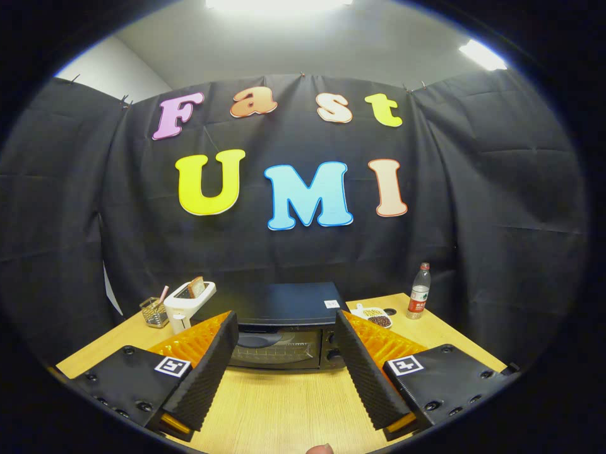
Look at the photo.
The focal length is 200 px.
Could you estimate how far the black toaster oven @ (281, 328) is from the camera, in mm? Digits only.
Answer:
320
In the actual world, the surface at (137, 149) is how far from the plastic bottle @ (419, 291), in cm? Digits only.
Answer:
143.1
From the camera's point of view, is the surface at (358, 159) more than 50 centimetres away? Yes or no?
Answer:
yes
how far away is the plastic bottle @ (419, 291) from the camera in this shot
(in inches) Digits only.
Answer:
21.1
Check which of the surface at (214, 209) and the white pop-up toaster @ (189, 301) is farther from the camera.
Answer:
surface at (214, 209)
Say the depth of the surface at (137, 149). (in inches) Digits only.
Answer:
28.2
